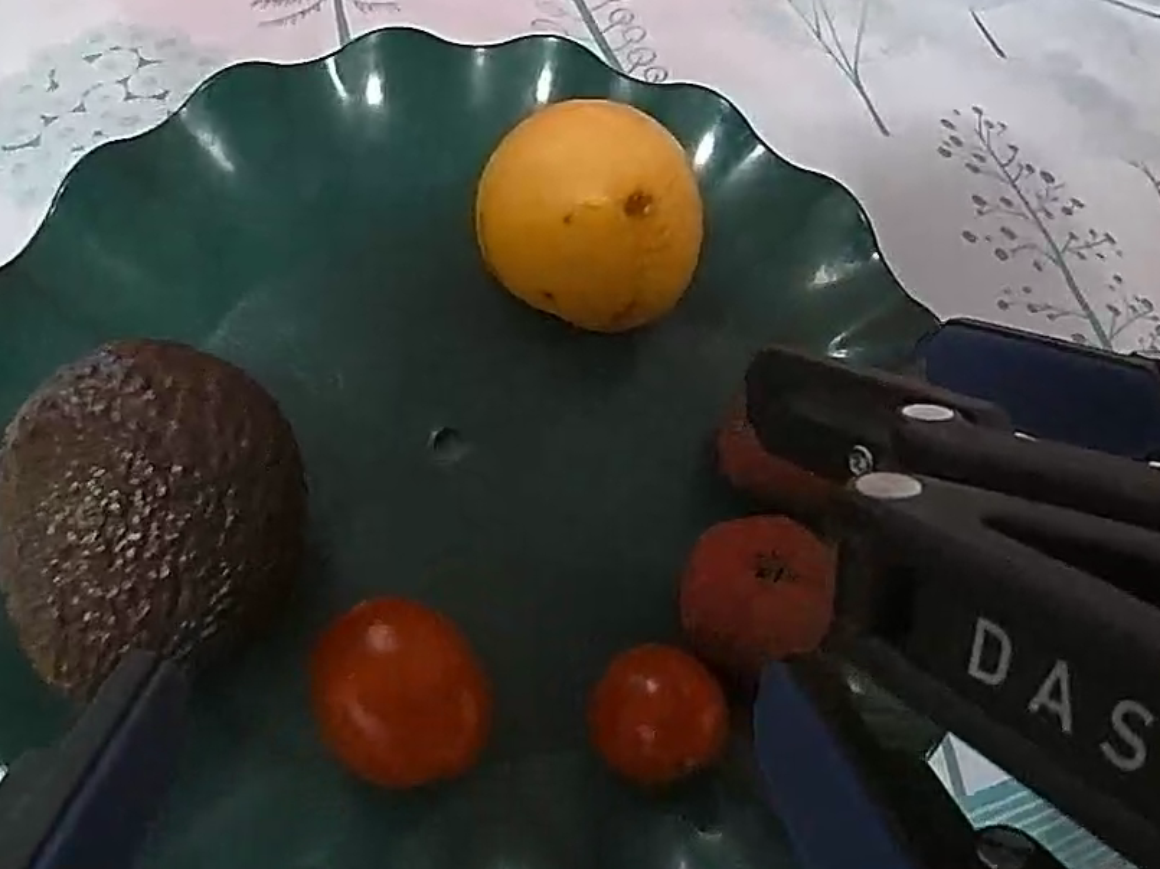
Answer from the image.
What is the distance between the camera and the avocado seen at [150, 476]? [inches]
5.6

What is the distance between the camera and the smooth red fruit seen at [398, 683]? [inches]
6.1

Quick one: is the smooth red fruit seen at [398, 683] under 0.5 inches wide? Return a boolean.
False

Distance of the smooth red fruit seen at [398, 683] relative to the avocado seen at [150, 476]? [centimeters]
5.7

